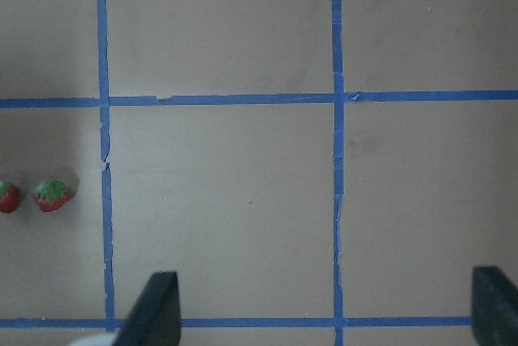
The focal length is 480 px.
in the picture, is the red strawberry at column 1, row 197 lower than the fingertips No
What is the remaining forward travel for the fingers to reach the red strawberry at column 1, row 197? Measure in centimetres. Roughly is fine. Roughly 31 cm
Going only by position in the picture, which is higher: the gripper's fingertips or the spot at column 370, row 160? The spot at column 370, row 160
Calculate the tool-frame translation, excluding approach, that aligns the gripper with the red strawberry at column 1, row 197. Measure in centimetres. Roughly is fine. Left: 30 cm and down: 7 cm
